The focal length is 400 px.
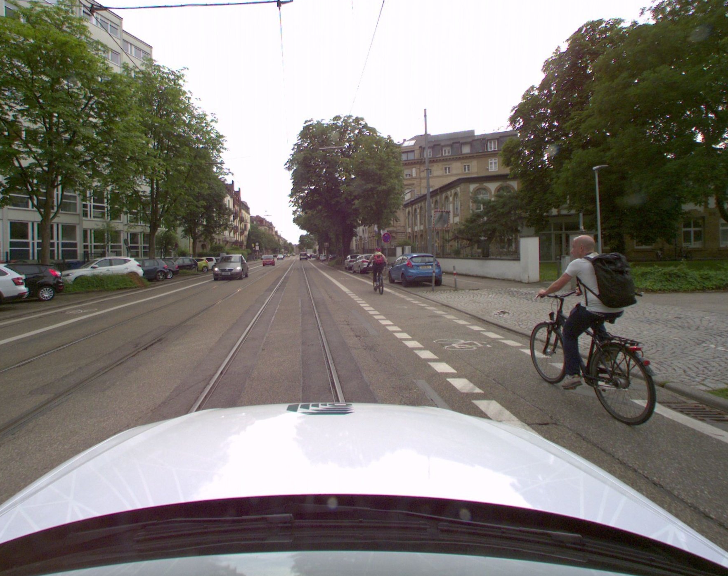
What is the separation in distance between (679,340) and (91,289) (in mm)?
19988

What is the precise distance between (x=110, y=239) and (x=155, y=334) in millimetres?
31708

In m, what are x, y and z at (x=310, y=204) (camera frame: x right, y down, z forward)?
(-6.42, -9.53, 45.32)

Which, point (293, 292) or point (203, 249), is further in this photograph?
point (203, 249)

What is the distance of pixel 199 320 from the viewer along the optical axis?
29.4 feet

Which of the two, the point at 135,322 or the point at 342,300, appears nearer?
the point at 135,322

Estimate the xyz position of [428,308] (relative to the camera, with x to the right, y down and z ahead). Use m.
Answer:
(1.64, 0.53, 11.30)

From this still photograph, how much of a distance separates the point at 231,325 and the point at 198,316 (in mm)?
1914

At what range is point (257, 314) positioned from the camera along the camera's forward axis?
32.5ft

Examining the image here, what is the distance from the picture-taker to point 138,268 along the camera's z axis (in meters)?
20.9

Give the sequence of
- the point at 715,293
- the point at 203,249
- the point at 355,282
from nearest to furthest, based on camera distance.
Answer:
the point at 715,293 → the point at 355,282 → the point at 203,249

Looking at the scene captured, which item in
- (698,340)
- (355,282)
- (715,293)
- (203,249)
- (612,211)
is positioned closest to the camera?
(698,340)

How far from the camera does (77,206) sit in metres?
28.7

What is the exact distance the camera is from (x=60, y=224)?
27.6 meters

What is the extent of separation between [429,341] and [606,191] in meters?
21.8

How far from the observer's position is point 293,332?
7.60m

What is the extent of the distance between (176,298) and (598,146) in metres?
23.3

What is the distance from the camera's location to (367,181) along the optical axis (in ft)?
81.6

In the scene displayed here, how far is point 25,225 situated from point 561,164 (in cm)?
3599

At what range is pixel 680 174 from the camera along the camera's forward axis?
1707cm

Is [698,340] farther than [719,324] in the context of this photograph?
No

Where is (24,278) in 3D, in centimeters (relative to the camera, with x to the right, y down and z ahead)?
(-1080, -25, 1145)

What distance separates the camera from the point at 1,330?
802 centimetres
